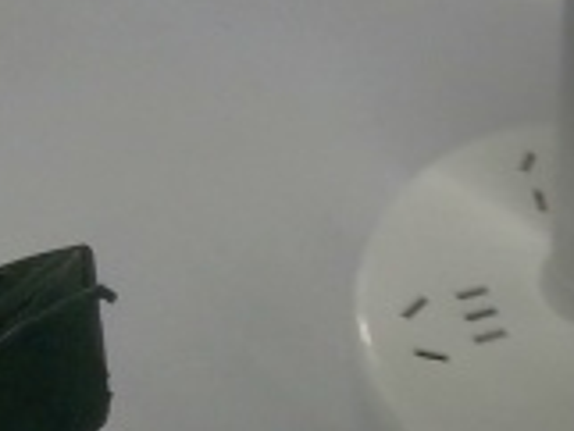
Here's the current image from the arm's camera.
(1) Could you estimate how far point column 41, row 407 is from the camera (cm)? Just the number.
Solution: 7.7
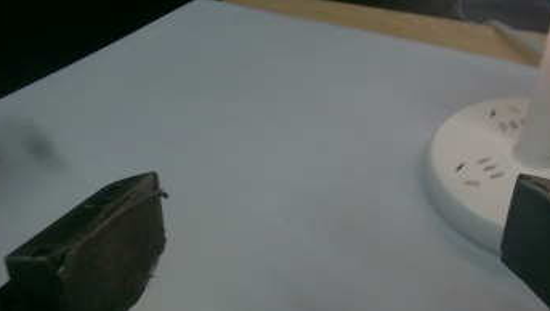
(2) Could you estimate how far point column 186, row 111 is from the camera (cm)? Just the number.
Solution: 37.3
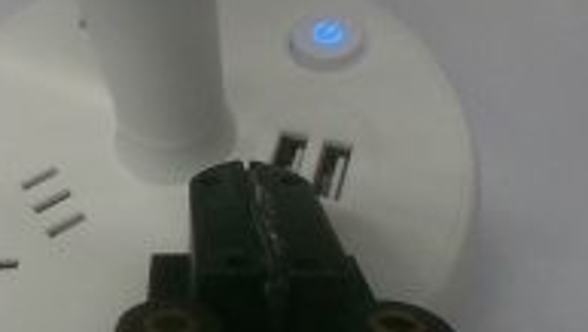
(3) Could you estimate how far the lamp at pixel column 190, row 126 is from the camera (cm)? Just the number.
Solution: 11.4
